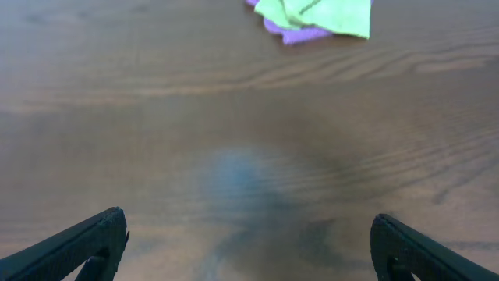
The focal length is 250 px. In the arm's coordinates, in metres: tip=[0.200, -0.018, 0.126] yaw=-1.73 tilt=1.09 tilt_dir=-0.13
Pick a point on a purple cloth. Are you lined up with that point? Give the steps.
Purple cloth: pixel (309, 33)
Spot straight below the gripper: below the picture
Error right in the picture ≈ 0.084 m
Error up in the picture ≈ 0.329 m
Picture right, in the arm's axes = (cos(yaw), sin(yaw)) = (cos(-1.73), sin(-1.73)) = (-0.159, -0.987)
Picture up, in the arm's axes = (-sin(yaw), cos(yaw)) = (0.987, -0.159)
Move = error right × picture right + error up × picture up = 0.084 × (-0.159, -0.987) + 0.329 × (0.987, -0.159) = (0.311, -0.135) m
Goal = tip + move = (0.200, -0.018) + (0.311, -0.135) = (0.511, -0.153) m
Length of the move = √(0.311² + (-0.135)²) = 0.339 m
Lined up (within 0.02 m)? 0.339 ≥ 0.02, so no
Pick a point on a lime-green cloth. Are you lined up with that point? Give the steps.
Lime-green cloth: pixel (341, 16)
Spot straight below the gripper: below the picture
Error right in the picture ≈ 0.136 m
Error up in the picture ≈ 0.355 m
Picture right, in the arm's axes = (cos(yaw), sin(yaw)) = (cos(-1.73), sin(-1.73)) = (-0.159, -0.987)
Picture up, in the arm's axes = (-sin(yaw), cos(yaw)) = (0.987, -0.159)
Move = error right × picture right + error up × picture up = 0.136 × (-0.159, -0.987) + 0.355 × (0.987, -0.159) = (0.329, -0.191) m
Goal = tip + move = (0.200, -0.018) + (0.329, -0.191) = (0.529, -0.209) m
Length of the move = √(0.329² + (-0.191)²) = 0.380 m
Lined up (within 0.02 m)? 0.380 ≥ 0.02, so no
